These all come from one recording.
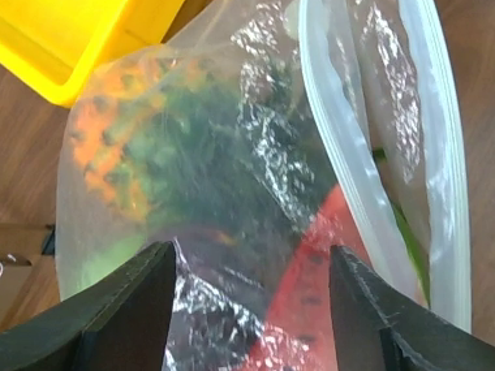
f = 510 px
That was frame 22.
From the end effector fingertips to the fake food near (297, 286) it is 44 mm.
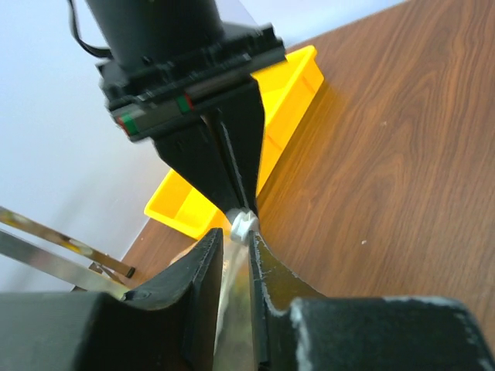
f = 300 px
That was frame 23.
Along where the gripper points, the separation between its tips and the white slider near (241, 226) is 9 mm.
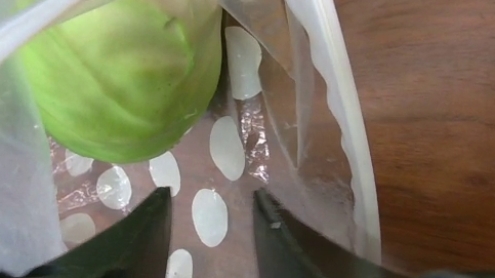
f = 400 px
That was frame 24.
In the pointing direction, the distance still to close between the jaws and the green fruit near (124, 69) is 20 mm.
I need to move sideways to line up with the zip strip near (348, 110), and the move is 46 mm to the right.
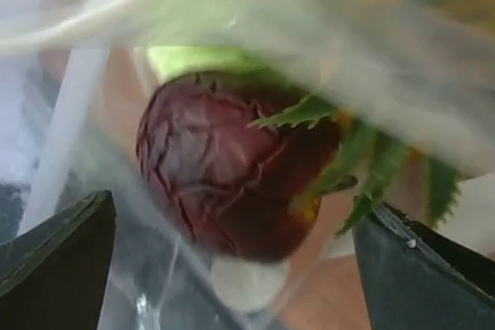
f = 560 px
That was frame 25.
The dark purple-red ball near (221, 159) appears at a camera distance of 161 mm.
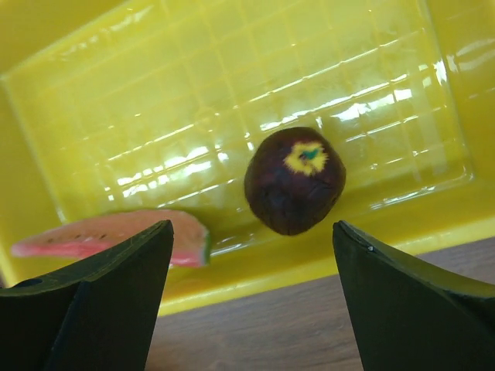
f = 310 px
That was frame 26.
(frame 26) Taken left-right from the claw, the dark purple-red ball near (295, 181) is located 26 mm to the right.
